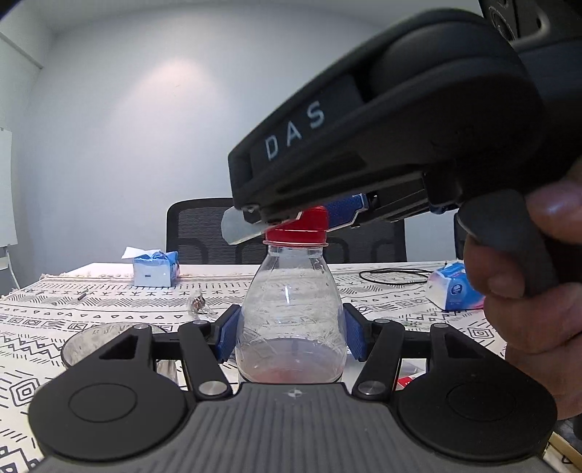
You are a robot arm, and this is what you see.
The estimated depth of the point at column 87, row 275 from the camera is 0.629 m.
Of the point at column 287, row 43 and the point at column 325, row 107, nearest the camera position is the point at column 325, row 107.
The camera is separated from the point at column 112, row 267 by 0.769 m.
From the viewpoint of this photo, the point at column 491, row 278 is 0.067 m away.
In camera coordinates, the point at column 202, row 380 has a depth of 0.065 m.
